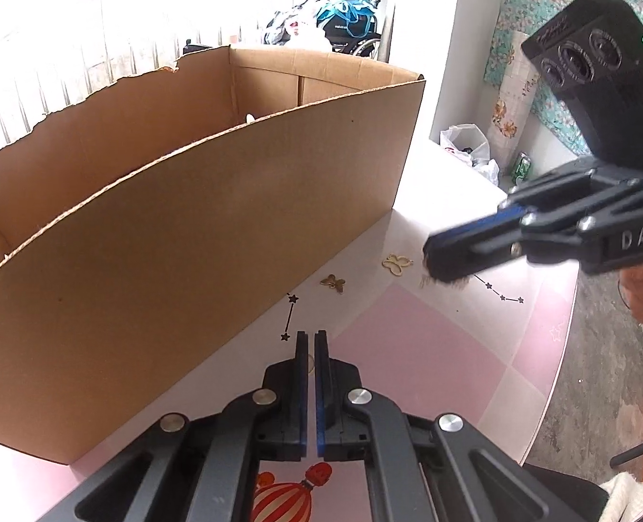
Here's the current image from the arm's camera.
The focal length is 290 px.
Pixel (334, 260) and pixel (496, 258): which of them is farther from the lens?
pixel (334, 260)

How far back from the lens is pixel (150, 402) in inches? Digits only.
4.7

Does pixel (129, 279) appear closer to the camera than pixel (334, 41) in this picture?
yes

Work out whether pixel (108, 247) or pixel (249, 173) is the more distant one.
pixel (249, 173)

